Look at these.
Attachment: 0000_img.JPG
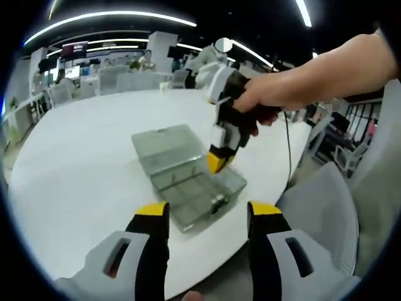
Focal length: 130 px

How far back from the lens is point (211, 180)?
31.4 centimetres
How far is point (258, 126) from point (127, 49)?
553.2 centimetres
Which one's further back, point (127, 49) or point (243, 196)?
Point (127, 49)
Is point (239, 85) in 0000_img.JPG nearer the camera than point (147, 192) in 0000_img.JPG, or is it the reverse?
Point (239, 85) in 0000_img.JPG
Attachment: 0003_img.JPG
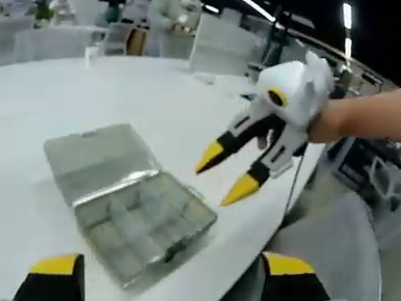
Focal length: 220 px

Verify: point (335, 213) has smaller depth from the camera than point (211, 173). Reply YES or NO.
YES
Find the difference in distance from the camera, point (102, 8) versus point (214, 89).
246.7 centimetres
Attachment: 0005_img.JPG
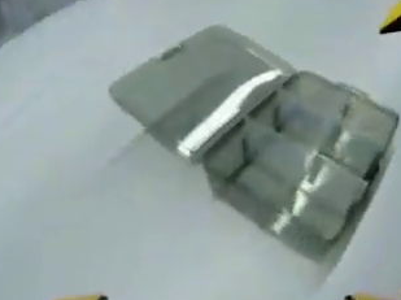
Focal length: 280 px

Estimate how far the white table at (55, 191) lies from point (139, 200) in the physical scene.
10.7 centimetres
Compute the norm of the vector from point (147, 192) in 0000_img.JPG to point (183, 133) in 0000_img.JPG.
18.4 centimetres
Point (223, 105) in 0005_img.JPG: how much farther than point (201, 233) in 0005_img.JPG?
4.0 centimetres
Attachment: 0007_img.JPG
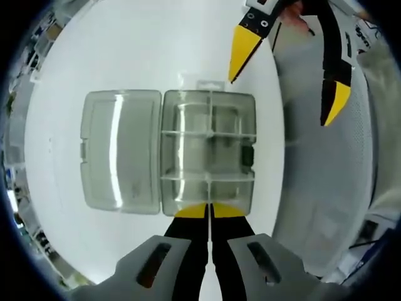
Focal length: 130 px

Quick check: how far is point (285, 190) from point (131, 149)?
28.2 centimetres
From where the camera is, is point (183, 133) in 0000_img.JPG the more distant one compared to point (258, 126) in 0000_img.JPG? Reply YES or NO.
NO
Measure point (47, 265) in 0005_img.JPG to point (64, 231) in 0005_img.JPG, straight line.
3.8 centimetres
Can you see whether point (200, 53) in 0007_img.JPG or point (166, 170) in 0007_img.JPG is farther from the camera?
Point (200, 53) in 0007_img.JPG
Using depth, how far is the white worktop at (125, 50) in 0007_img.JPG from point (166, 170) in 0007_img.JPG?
27.3 centimetres
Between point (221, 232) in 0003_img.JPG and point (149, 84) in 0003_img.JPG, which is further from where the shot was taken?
Point (149, 84) in 0003_img.JPG
